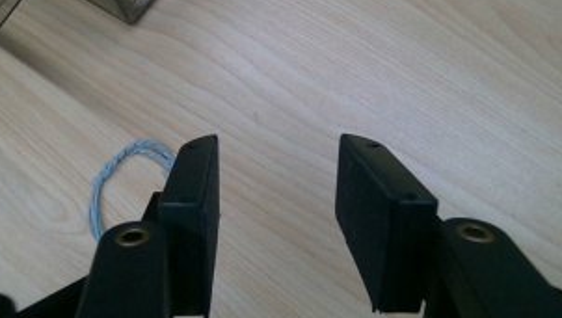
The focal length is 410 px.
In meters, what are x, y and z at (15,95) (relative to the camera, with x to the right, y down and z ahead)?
(-0.156, -0.037, 0.222)

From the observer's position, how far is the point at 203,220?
2.89 inches

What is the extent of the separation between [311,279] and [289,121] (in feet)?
0.273

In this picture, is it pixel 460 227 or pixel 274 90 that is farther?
pixel 274 90

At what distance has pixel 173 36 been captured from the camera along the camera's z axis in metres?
0.235

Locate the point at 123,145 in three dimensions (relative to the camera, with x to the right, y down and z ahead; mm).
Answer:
(-87, -7, 217)

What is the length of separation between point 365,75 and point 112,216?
0.159 m

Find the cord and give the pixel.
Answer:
(121, 172)

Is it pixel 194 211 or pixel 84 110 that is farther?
pixel 84 110

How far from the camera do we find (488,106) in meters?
0.230

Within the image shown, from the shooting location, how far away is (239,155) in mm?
218

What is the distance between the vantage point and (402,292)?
8.0 centimetres

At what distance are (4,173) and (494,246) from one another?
9.25 inches

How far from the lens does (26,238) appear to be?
20.3 centimetres

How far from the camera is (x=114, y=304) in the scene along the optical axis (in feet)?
0.174

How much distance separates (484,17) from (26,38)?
276 millimetres

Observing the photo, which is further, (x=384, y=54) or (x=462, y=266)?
(x=384, y=54)

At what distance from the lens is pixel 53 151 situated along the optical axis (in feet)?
0.705
